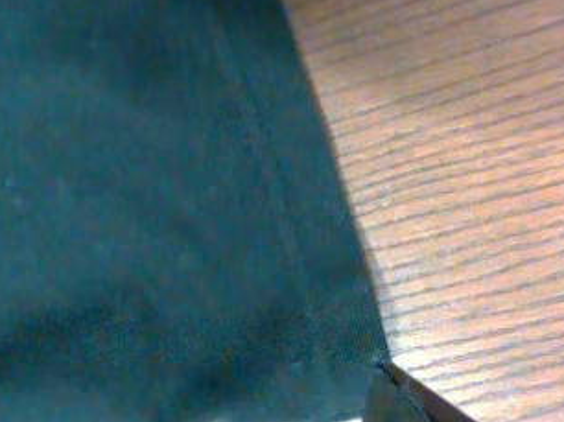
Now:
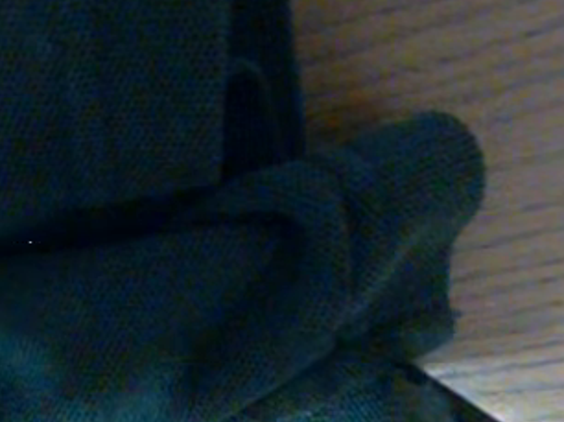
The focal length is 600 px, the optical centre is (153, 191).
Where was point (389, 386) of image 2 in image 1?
on the gripper
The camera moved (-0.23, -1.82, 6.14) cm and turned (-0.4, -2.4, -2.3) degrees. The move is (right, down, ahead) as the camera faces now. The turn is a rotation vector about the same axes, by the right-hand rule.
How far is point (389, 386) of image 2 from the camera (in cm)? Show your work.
Match in image 1: it moves with the camera, so can't triangulate
Estimated depth ≈ 9.3 cm
